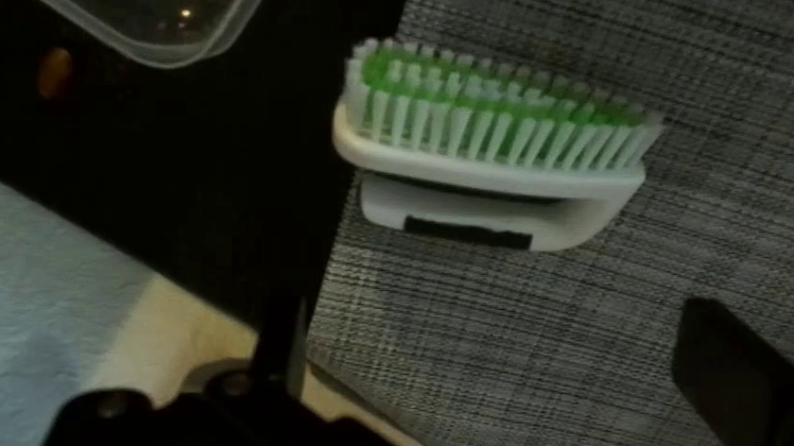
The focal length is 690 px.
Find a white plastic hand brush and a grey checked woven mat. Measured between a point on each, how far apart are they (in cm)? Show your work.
White plastic hand brush: pixel (494, 141), depth: about 21.6 cm
Grey checked woven mat: pixel (768, 121), depth: about 23.7 cm
Offset in the image plane: about 9.8 cm
Depth offset = 23.7 - 21.6 = 2.1 cm
Total distance = sqrt(offset in the image plane^2 + depth offset^2) = sqrt(9.8^2 + 2.1^2) = 10.0 cm
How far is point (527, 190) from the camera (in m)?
0.22
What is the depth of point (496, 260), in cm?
28.2
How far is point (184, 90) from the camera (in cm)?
25.9
